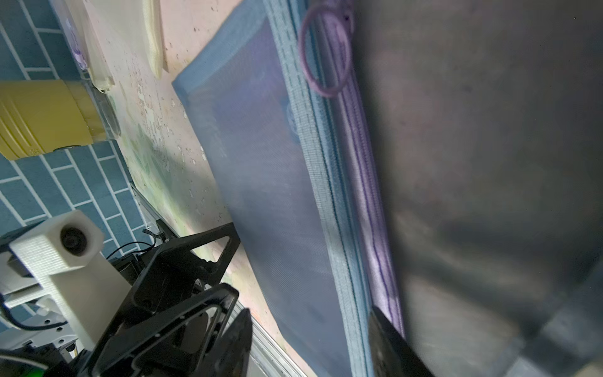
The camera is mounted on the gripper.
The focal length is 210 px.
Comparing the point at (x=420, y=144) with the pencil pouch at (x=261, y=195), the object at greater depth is the pencil pouch at (x=261, y=195).
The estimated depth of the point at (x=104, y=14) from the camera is 25 centimeters.
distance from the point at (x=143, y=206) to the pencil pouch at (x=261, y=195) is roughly 64 centimeters
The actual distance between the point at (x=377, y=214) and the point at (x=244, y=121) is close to 9 centimeters.
